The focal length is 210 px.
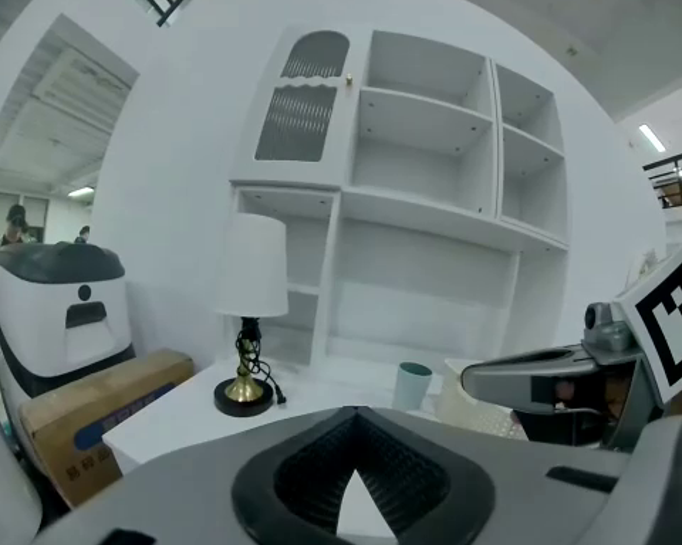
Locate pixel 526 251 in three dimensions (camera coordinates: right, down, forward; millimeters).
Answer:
(668, -95, 632)

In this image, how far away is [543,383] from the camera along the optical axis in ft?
0.29

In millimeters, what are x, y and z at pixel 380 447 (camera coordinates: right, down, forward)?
(16, 75, 73)

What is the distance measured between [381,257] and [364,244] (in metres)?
0.08

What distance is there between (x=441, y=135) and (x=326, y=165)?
43.8 centimetres

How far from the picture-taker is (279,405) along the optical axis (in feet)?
1.34

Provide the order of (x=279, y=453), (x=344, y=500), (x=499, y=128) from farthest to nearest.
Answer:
(x=499, y=128) > (x=344, y=500) > (x=279, y=453)

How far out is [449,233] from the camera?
690mm

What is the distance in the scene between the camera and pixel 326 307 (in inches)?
21.81

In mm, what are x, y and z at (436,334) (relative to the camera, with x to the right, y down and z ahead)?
(359, 226, 731)

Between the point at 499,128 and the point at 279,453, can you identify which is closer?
the point at 279,453

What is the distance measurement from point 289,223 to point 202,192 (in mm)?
429

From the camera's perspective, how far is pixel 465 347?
0.72 metres

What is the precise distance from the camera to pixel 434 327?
0.73 meters

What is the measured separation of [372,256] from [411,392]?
1.586 ft

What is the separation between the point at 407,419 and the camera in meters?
0.09

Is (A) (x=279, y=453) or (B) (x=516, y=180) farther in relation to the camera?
(B) (x=516, y=180)

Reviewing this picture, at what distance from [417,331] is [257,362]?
562 millimetres

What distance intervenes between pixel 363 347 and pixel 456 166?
30.25 inches

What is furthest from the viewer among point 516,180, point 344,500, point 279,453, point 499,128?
point 516,180

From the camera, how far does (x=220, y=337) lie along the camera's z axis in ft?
1.76

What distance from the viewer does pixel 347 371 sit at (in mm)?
617

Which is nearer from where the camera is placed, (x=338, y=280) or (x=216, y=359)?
(x=216, y=359)
